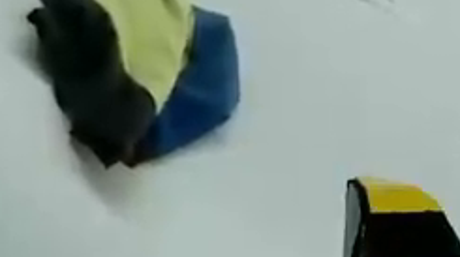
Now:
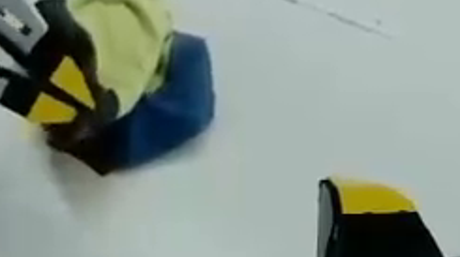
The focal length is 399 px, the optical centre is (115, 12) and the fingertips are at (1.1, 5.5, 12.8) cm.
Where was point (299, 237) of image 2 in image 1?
[323, 232]
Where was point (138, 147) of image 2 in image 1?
[164, 136]
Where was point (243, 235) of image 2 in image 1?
[271, 229]
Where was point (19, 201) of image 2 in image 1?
[40, 194]
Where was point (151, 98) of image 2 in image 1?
[177, 84]
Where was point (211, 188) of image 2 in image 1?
[238, 179]
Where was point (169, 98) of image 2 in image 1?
[195, 83]
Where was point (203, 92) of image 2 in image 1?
[230, 77]
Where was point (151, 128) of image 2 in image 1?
[177, 115]
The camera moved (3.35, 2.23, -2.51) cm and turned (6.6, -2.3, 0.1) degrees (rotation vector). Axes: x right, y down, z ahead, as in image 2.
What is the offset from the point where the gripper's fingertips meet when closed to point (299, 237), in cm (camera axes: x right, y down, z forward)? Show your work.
In image 1: (323, 232)
Lens distortion: too large to triangulate
Depth ≈ 23.7 cm
Right of the camera ≈ 13.6 cm
Down from the camera ≈ 16.6 cm
From the fingertips = (right, down, depth) - fingertips = (13.6, 16.6, 23.7) - (1.1, 5.5, 12.8) = (12.5, 11.1, 10.9) cm
Between the fingers? no
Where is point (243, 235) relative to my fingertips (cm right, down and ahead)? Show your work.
In image 1: (271, 229)
Lens distortion: too large to triangulate
Depth ≈ 24.5 cm
Right of the camera ≈ 9.3 cm
Down from the camera ≈ 16.1 cm
From the fingertips = (right, down, depth) - fingertips = (9.3, 16.1, 24.5) - (1.1, 5.5, 12.8) = (8.2, 10.6, 11.7) cm
Between the fingers? no
